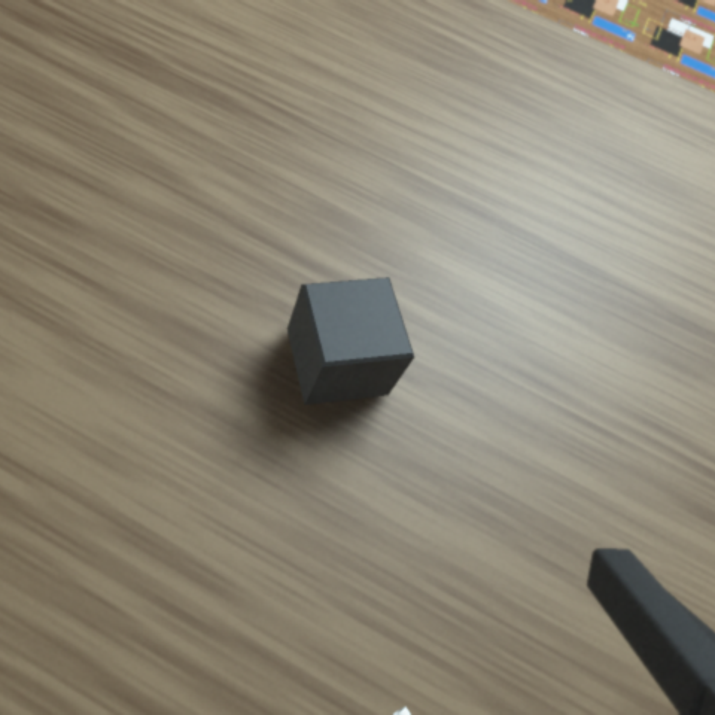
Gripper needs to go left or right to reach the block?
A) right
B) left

A

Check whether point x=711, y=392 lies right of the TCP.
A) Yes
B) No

A

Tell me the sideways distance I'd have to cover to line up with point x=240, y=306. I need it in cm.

Left: 0.9 centimetres

